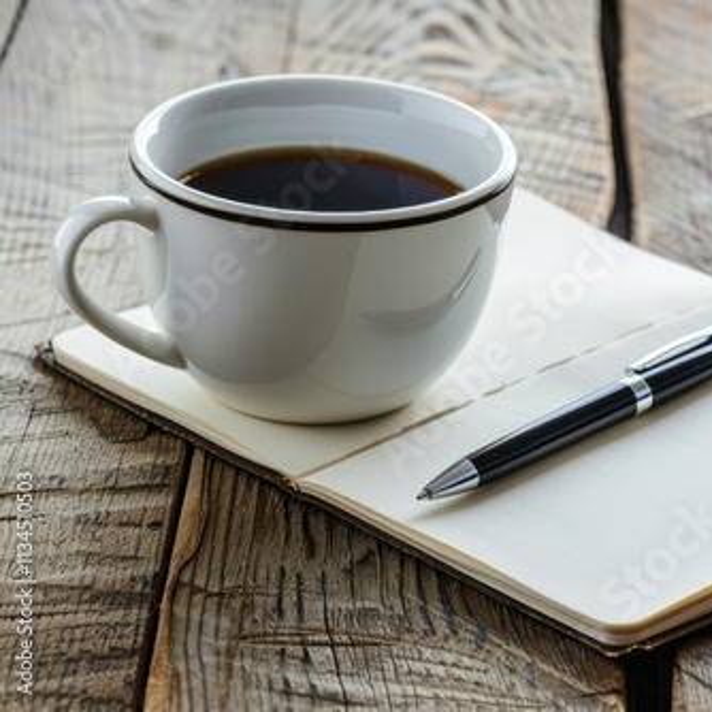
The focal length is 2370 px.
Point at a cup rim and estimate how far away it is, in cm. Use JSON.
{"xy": [320, 216], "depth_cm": 57.3}
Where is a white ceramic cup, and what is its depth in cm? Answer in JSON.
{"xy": [303, 263], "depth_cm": 58.0}
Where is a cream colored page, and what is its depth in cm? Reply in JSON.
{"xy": [693, 465], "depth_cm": 60.3}
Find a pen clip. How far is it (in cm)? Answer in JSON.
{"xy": [689, 344], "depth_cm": 64.8}
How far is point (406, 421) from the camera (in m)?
0.622
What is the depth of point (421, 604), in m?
0.557
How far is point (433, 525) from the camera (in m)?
0.571
